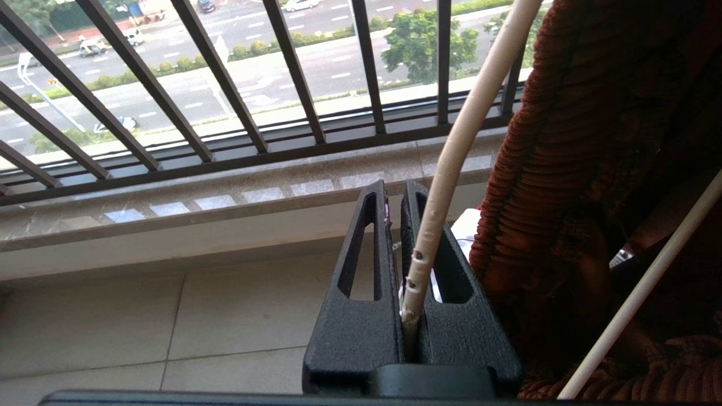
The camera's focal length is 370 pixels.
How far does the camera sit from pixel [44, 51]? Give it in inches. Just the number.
26.2
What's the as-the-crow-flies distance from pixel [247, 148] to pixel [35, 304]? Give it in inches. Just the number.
34.3
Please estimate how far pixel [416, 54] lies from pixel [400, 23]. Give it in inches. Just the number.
2.9
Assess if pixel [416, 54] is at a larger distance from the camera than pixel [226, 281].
No
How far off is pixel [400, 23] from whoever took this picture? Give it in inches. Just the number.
27.0
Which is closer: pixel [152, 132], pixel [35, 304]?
pixel [152, 132]
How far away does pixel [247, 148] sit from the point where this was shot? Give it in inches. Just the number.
34.4
